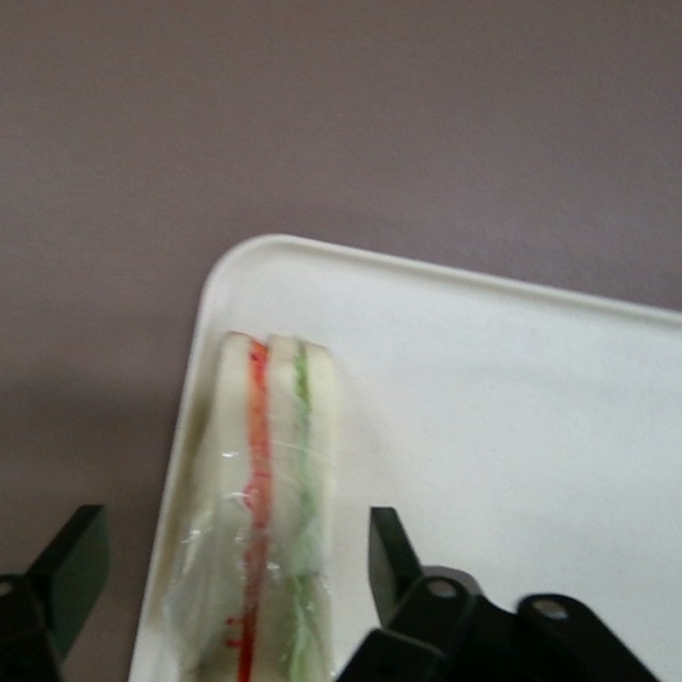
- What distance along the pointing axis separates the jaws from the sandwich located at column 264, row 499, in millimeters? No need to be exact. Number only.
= 32
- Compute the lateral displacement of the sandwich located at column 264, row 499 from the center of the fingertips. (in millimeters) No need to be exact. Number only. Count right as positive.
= 6
